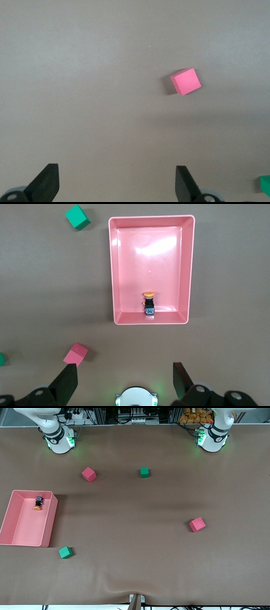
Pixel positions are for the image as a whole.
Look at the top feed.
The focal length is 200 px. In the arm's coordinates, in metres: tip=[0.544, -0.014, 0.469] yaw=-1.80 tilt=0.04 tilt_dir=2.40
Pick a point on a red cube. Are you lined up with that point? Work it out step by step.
Red cube: at (186, 81)
Where the gripper would land: (129, 103)
Gap right in the image ≈ 0.163 m
Gap up in the image ≈ 0.069 m
Image right, in the arm's axes = (cos(yaw), sin(yaw)) = (cos(-1.80), sin(-1.80)) = (-0.227, -0.974)
Image up, in the arm's axes = (-sin(yaw), cos(yaw)) = (0.974, -0.227)
Move = gap right * image right + gap up * image up = 0.163 * (-0.227, -0.974) + 0.069 * (0.974, -0.227) = (0.030, -0.174) m
New position = tip + move = (0.544, -0.014) + (0.030, -0.174) = (0.574, -0.188) m
Length of the move = sqrt(0.030^2 + (-0.174)^2) = 0.177 m
Lined up (within 0.02 m)? 0.177 >= 0.02, so no
